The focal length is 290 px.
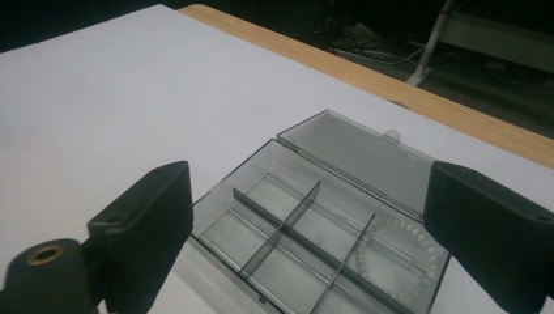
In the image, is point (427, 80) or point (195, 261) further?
point (427, 80)

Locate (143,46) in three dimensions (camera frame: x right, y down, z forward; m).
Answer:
(-0.239, -0.197, 0.506)

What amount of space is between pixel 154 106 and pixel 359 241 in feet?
1.026

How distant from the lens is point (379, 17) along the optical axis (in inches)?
70.58

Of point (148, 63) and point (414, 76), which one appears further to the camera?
point (414, 76)

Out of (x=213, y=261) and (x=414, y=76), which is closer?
(x=213, y=261)

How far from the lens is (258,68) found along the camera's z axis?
0.462 metres

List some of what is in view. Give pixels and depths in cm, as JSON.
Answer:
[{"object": "box", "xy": [288, 226], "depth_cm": 25.5}]

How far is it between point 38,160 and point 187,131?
0.542 ft

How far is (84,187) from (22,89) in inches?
9.39

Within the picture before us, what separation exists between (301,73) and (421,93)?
19.9 centimetres

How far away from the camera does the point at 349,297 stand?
0.224 m

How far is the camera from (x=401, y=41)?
5.612 ft

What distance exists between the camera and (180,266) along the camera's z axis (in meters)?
0.241

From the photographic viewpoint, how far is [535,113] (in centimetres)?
160.0

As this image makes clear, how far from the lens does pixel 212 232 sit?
262 mm

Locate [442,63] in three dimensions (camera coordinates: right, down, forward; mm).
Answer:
(1143, -643, 1947)

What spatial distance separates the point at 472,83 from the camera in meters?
1.789
